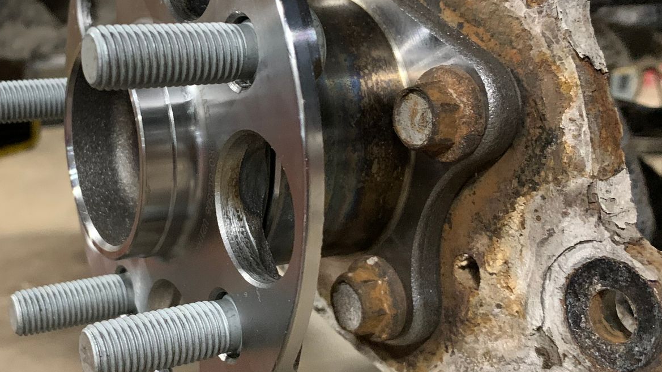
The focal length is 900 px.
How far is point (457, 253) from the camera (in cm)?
24.1
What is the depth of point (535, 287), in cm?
22.2
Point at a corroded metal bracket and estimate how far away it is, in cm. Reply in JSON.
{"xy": [567, 120], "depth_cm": 21.4}
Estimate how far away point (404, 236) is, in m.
0.25
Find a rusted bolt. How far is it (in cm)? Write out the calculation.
Position in the image: (441, 114)
Endpoints: (409, 148), (475, 79)
Span in the image = √((475 - 409)² + (148 - 79)²) = 95 px
Physical span ≈ 2.3 cm
Distance = focal length · physical span / span in the image = 900 · 2.3 / 95 = 21.8 cm
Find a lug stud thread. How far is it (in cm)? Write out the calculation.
Position in the image: (169, 55)
Endpoints: (84, 58), (257, 53)
Span in the image = √((257 - 84)² + (58 - 53)²) = 173 px
Physical span ≈ 3.9 cm
Distance = focal length · physical span / span in the image = 900 · 3.9 / 173 = 20.3 cm
